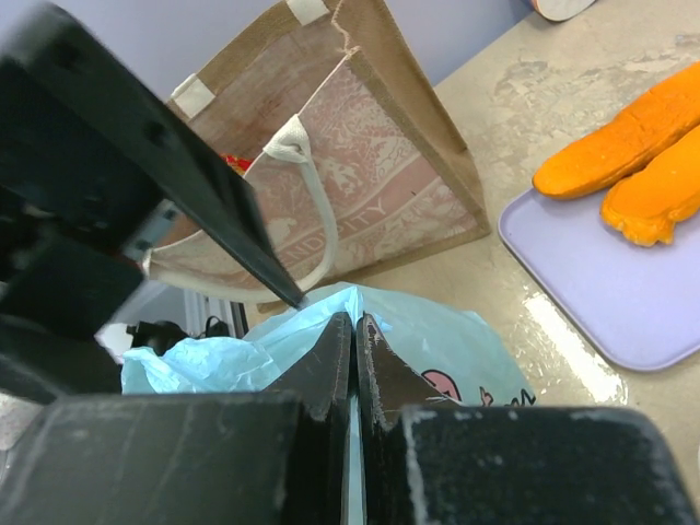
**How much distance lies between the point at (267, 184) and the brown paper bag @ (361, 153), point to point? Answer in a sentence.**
distance from the point at (267, 184) to the brown paper bag @ (361, 153) is roughly 3.3 in

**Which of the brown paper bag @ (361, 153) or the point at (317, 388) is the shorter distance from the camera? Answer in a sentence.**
Of the brown paper bag @ (361, 153) and the point at (317, 388), the one in front from the camera's view is the point at (317, 388).

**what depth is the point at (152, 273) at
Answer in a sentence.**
The estimated depth of the point at (152, 273) from the camera is 15.1 in.

